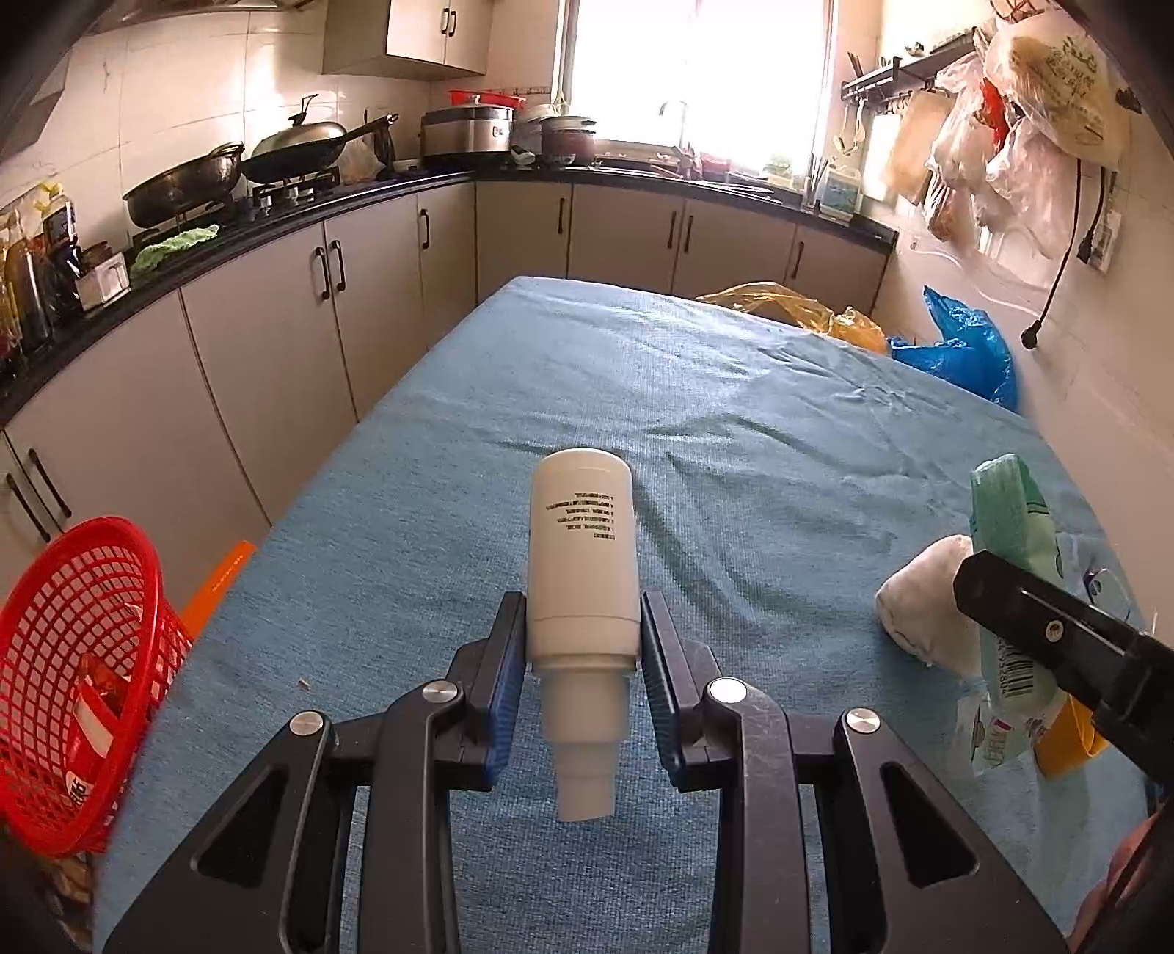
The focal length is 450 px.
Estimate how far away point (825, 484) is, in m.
0.236
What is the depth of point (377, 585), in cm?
16.2
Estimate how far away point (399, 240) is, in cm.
103.6
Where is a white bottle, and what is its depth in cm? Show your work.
Pixel: (582, 557)
Edges: (527, 634), (640, 634)
Size in the image = 640 - 527 = 113 px
Real size ≈ 2.8 cm
Distance = focal length * real size / size in the image = 450 * 2.8 / 113 = 11.2 cm
